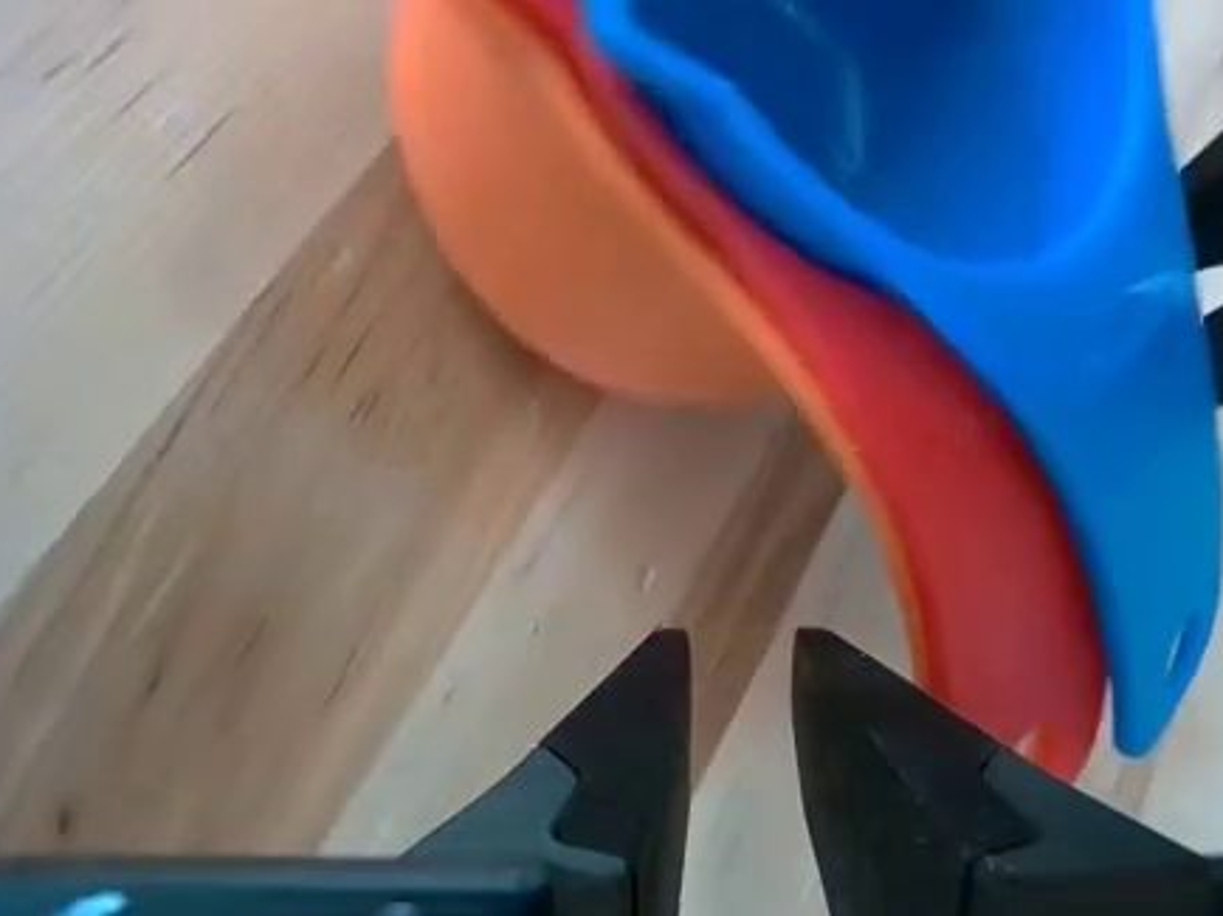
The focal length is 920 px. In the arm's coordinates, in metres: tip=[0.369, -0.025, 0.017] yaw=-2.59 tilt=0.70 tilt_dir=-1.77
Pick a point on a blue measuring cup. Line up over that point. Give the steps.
Blue measuring cup: pixel (934, 136)
Going straight down, the gripper lands at: (641, 670)
Offset right in the picture ~ 0.018 m
Offset up in the picture ~ 0.066 m
Picture right, in the arm's axes = (cos(yaw), sin(yaw)) = (cos(-2.59), sin(-2.59)) = (-0.852, -0.524)
Picture up, in the arm's axes = (-sin(yaw), cos(yaw)) = (0.524, -0.852)
Move = offset right * picture right + offset up * picture up = 0.018 * (-0.852, -0.524) + 0.066 * (0.524, -0.852) = (0.019, -0.066) m
New position = tip + move = (0.369, -0.025) + (0.019, -0.066) = (0.388, -0.091) m
Distance to move = sqrt(0.019**2 + (-0.066)**2) = 0.069 m
Lined up before the move (within 0.02 m)? 0.069 >= 0.02, so no
